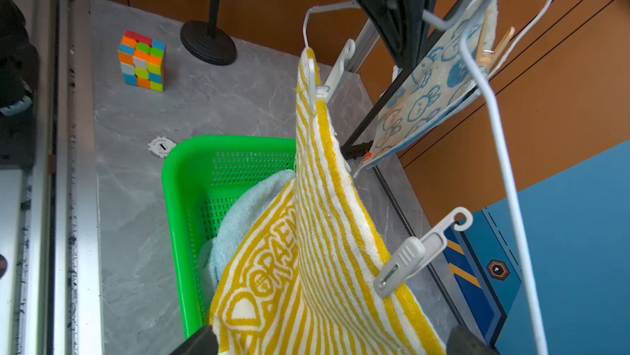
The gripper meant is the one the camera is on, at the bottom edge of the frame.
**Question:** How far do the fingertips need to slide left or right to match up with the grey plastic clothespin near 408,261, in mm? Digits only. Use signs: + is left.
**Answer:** -48

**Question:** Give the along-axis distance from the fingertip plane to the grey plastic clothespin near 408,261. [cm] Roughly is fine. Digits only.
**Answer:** 6

